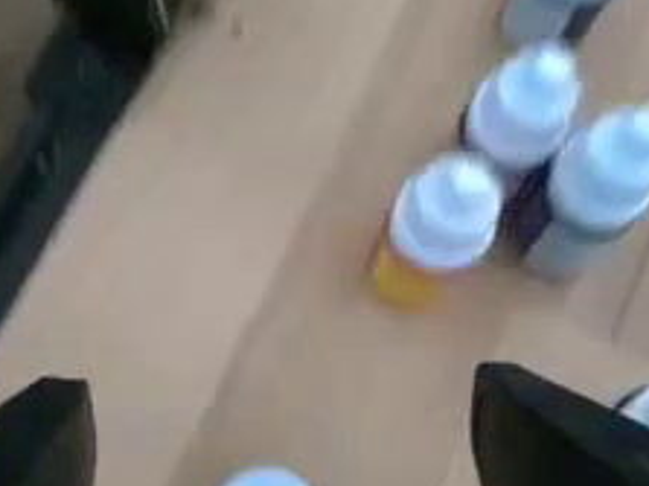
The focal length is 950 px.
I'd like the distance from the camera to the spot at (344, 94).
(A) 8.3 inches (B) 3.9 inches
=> (A)
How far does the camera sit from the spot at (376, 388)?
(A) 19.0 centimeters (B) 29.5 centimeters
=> (A)
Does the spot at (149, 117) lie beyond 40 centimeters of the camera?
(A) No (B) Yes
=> (A)
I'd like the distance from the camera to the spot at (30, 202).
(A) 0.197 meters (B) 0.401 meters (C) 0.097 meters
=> (A)
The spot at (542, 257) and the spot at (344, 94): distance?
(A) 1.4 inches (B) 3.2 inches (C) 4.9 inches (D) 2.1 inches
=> (D)
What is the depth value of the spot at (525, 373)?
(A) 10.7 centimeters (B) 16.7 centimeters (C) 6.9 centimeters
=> (A)
